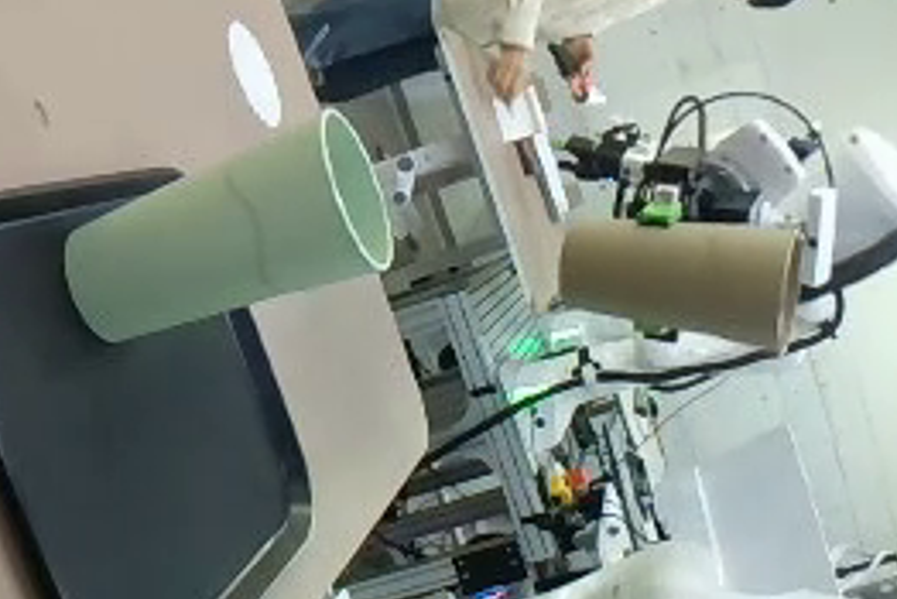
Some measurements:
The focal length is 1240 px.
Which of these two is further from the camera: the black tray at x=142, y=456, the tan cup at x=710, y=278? The tan cup.
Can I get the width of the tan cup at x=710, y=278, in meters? 0.07 meters.
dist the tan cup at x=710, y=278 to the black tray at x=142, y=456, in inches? 15 inches.
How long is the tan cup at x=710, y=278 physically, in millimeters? 166 millimeters.
